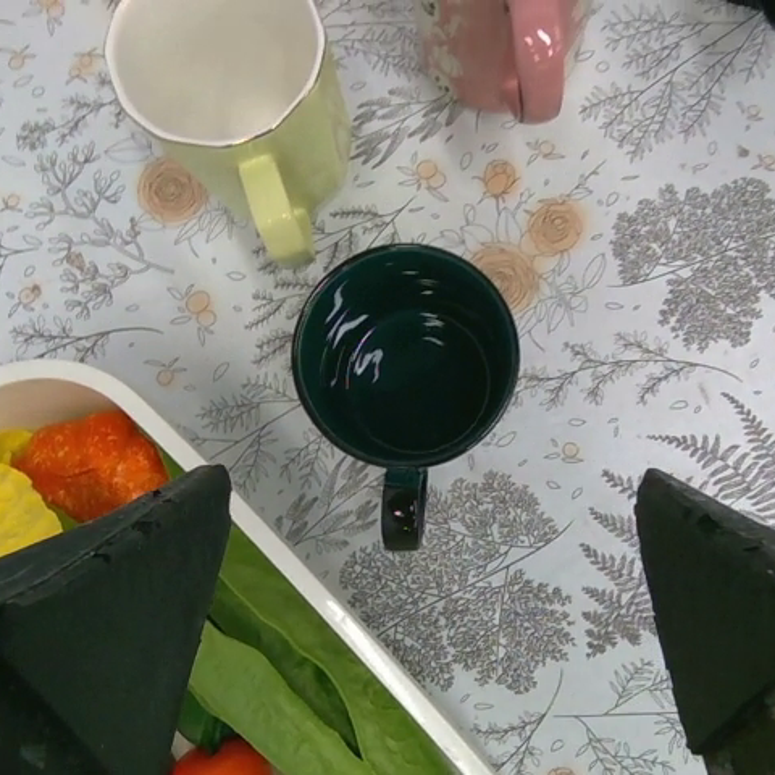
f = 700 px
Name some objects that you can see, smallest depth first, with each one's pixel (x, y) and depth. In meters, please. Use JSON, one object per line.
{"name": "pink mug", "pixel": [515, 57], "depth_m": 0.262}
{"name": "green leafy vegetable", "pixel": [234, 682], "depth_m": 0.272}
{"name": "green leafy vegetable", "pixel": [388, 737], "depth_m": 0.275}
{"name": "green leafy vegetable", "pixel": [230, 612], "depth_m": 0.280}
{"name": "orange bell pepper", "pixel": [89, 467], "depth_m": 0.285}
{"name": "light yellow mug", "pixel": [246, 96], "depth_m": 0.287}
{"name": "dark green mug", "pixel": [404, 357], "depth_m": 0.349}

